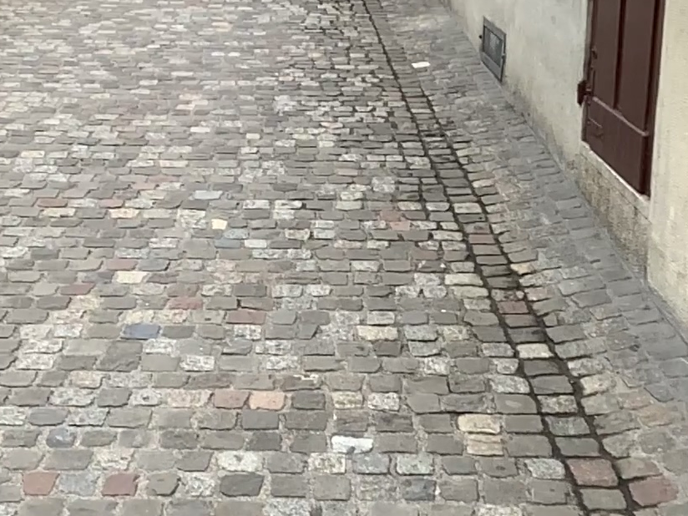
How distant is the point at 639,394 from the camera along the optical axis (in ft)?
10.6

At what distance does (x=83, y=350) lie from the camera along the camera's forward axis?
3.47m

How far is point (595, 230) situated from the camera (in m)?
4.32

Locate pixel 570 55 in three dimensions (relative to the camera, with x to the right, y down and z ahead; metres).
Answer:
(0.84, -0.74, 4.89)

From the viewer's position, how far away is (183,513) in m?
2.71

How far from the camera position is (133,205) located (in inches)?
183

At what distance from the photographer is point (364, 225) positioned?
4.45 m

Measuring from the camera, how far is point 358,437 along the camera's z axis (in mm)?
3029

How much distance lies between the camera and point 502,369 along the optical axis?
133 inches

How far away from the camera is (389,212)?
4573mm
